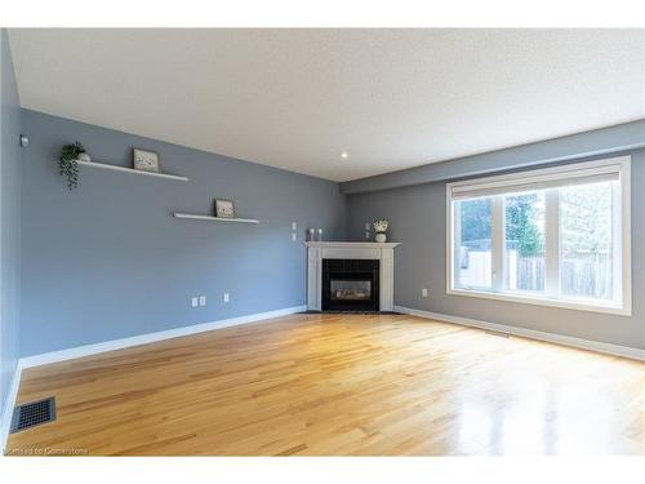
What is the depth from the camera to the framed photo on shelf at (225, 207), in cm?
445.7
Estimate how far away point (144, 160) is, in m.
3.71
